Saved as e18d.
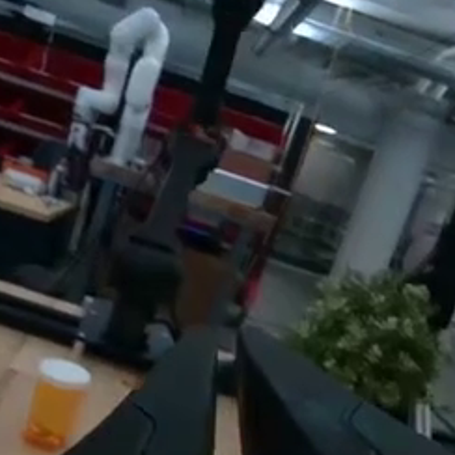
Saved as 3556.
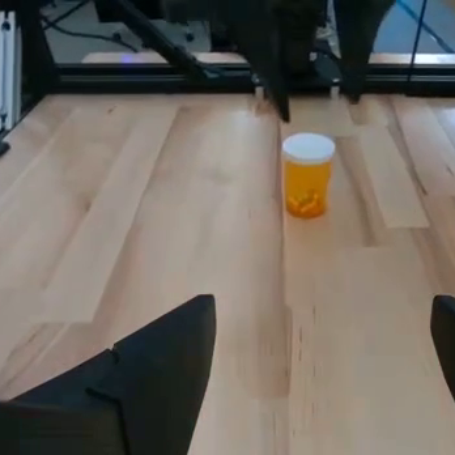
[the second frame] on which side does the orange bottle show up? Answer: Right.
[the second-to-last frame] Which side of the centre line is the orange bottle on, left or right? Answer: Left.
